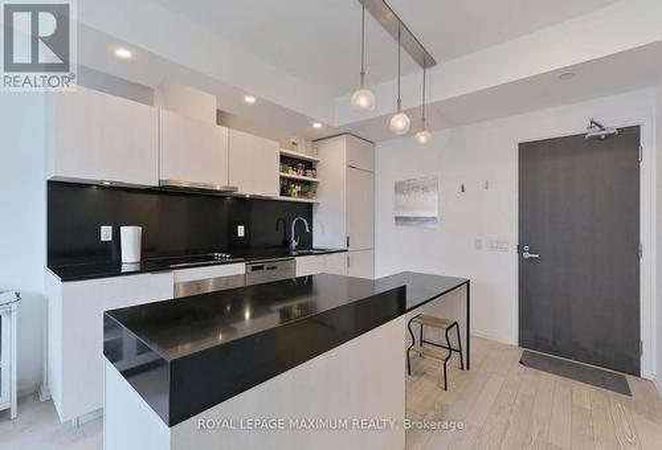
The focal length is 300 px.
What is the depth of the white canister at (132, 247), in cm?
246.7
